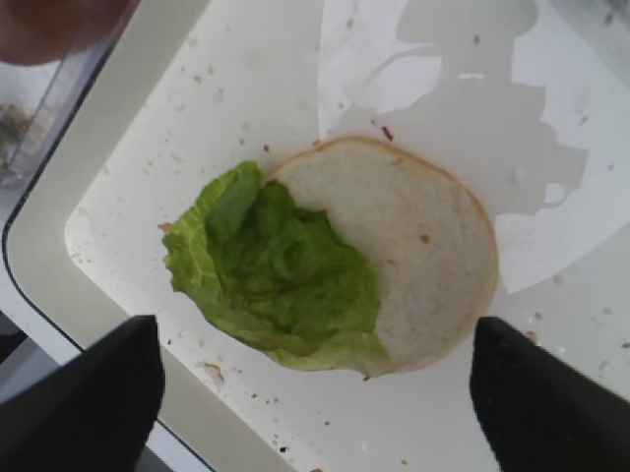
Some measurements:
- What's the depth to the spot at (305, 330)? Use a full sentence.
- The camera is separated from the spot at (305, 330) by 165 mm.
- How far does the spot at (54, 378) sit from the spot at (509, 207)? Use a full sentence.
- The distance from the spot at (509, 207) to the spot at (54, 378) is 143 mm.
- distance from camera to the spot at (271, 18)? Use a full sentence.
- The distance between the camera and the spot at (271, 18) comes out to 164 mm.
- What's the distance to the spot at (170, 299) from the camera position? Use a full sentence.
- The scene depth at the spot at (170, 299) is 224 mm.
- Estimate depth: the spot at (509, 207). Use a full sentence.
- Along the camera's viewing axis, the spot at (509, 207) is 167 mm out.
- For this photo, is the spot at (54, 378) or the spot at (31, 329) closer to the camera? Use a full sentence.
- In the comparison between the spot at (54, 378) and the spot at (31, 329), the closer to the camera is the spot at (54, 378).
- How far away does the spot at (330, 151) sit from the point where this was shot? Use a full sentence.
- The scene depth at the spot at (330, 151) is 162 mm.
